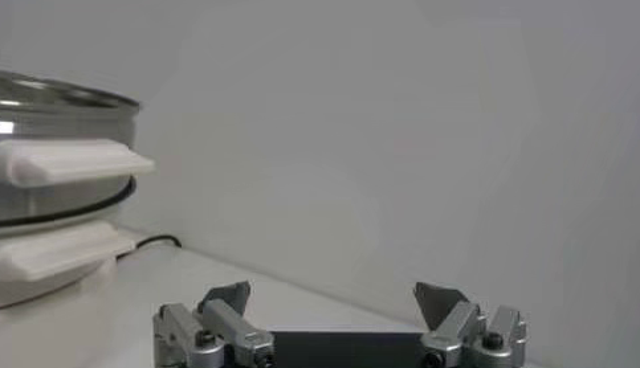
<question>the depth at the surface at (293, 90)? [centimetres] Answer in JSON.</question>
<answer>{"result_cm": 56.9}</answer>
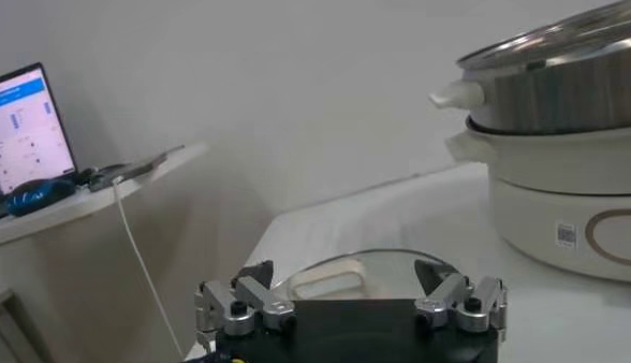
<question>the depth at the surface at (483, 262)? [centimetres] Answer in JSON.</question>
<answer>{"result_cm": 39.7}</answer>
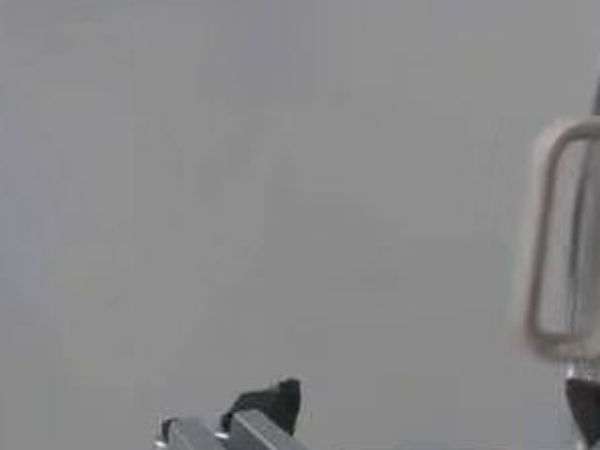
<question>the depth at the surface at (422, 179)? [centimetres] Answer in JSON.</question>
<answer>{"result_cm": 54.6}</answer>
